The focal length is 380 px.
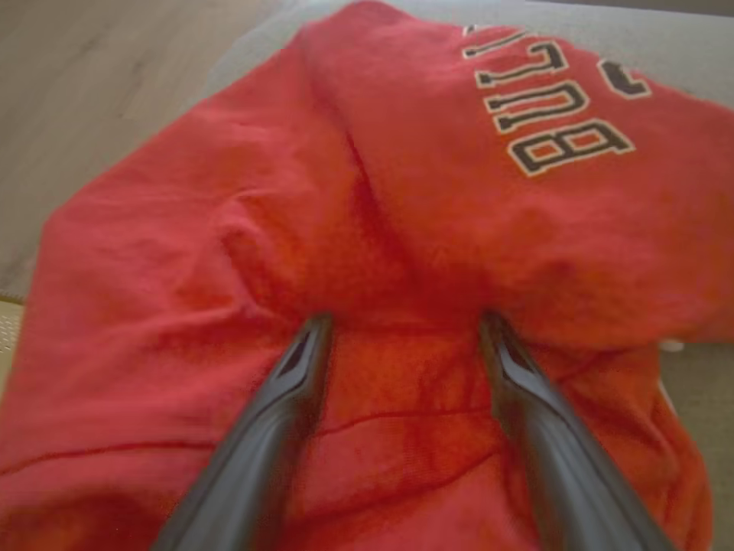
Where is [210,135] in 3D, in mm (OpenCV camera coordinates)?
(-61, -55, 152)

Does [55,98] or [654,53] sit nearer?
[654,53]

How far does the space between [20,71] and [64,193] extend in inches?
17.59

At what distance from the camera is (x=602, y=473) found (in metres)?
0.058

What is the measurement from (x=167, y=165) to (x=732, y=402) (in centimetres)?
19.7

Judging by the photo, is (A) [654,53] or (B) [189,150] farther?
(A) [654,53]

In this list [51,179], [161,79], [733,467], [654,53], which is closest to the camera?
[733,467]

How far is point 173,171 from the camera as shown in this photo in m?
0.144

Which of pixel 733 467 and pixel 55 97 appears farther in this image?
pixel 55 97

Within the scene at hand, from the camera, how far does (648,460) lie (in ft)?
0.251

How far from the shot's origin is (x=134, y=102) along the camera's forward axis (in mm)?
770

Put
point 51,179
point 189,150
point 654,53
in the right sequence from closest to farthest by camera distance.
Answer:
1. point 189,150
2. point 654,53
3. point 51,179

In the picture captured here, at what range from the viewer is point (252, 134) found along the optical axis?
0.146 m

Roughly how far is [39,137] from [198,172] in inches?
34.13

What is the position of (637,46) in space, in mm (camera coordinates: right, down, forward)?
(139, -119, 175)

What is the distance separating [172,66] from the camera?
80.9cm

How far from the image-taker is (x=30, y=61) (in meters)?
0.873

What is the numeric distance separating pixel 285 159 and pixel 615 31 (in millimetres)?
195

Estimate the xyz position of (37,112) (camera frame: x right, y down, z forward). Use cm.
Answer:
(-67.4, -33.2, 78.8)

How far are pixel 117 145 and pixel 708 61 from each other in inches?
33.78

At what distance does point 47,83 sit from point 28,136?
0.162m

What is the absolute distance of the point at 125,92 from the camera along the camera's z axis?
31.06 inches

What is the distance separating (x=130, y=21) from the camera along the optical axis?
912mm
